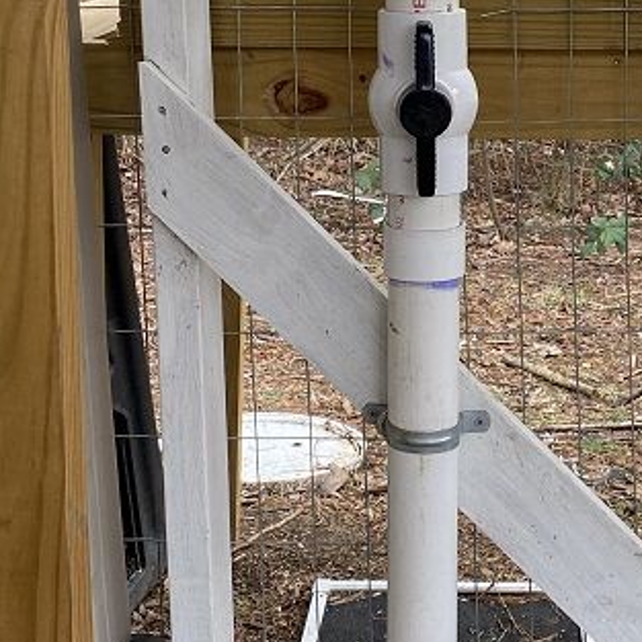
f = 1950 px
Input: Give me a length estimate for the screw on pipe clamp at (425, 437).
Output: 10.5 cm.
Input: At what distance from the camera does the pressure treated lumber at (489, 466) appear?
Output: 169.3 cm.
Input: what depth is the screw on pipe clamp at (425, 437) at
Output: 161.4 cm.
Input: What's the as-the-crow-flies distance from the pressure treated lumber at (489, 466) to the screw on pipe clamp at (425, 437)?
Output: 10.1 cm.
